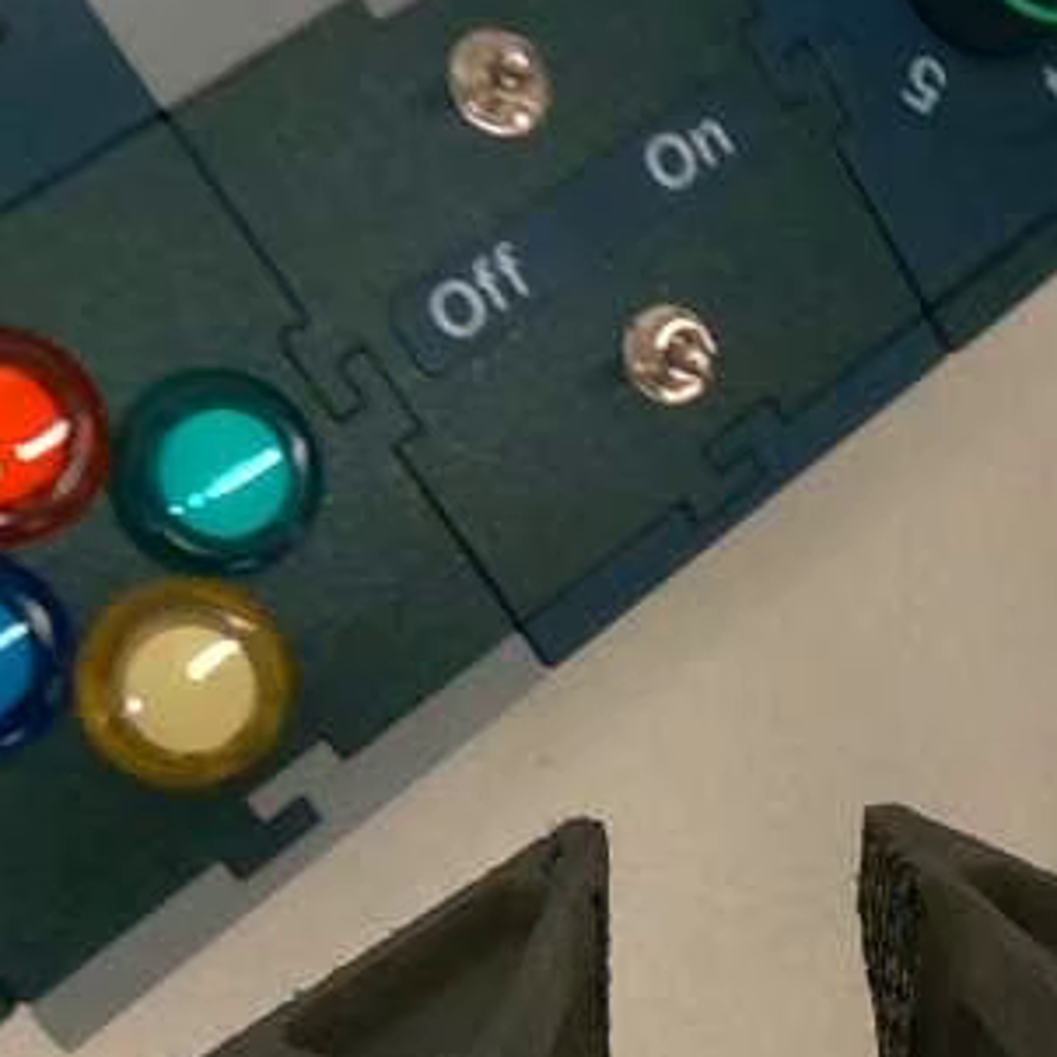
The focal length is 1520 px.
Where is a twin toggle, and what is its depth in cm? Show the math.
Position in the image: (495, 85)
Endpoints: (500, 26), (500, 138)
Apparent size = 138 - 26 = 112 px
Actual size ≈ 1.8 cm
Distance = focal length × actual size / apparent size = 1520 × 1.8 / 112 = 24.4 cm
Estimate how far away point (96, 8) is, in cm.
22.9
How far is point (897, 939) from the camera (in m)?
0.129
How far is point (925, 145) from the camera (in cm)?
28.5
